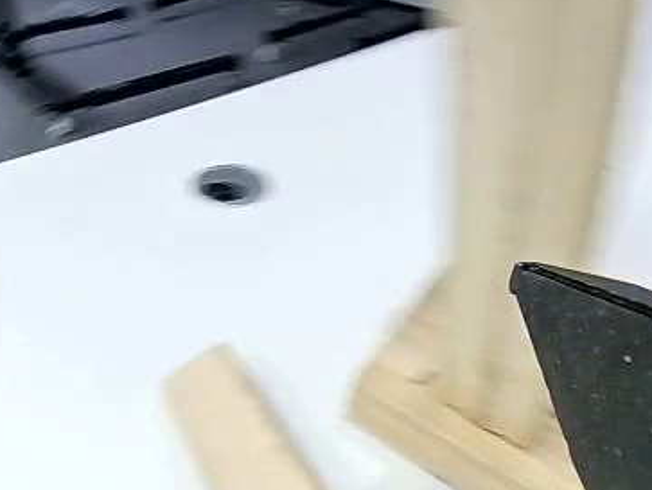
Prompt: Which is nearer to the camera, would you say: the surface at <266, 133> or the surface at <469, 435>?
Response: surface at <469, 435>

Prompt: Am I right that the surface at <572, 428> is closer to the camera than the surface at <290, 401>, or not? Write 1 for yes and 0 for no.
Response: 1

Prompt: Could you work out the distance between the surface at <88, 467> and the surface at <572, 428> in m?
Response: 0.203

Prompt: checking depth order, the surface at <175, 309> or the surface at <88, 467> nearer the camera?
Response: surface at <88, 467>

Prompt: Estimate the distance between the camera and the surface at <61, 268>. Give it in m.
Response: 0.312

